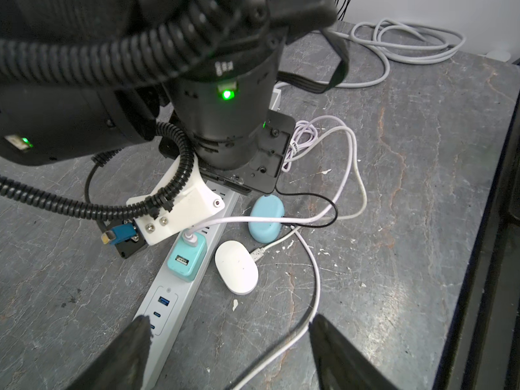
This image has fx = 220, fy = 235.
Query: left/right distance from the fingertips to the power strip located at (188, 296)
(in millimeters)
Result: 44 left
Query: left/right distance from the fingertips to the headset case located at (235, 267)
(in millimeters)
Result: 8 right
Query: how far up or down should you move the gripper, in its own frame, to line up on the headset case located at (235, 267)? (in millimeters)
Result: 90 down
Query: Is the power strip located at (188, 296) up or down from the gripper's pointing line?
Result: down
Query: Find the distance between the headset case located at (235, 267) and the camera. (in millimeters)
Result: 247
